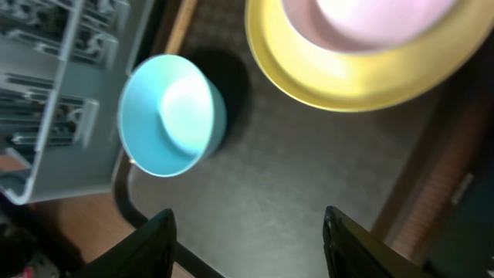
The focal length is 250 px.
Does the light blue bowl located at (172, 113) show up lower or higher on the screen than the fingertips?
higher
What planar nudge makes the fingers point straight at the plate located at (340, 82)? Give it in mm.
right 84 millimetres, then up 24 millimetres
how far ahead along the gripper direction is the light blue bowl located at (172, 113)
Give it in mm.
210 millimetres
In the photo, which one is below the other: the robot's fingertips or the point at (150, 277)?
the point at (150, 277)
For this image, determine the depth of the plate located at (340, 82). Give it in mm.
220 millimetres
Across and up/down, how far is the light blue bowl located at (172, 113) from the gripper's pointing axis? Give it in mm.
left 87 millimetres, then down 25 millimetres
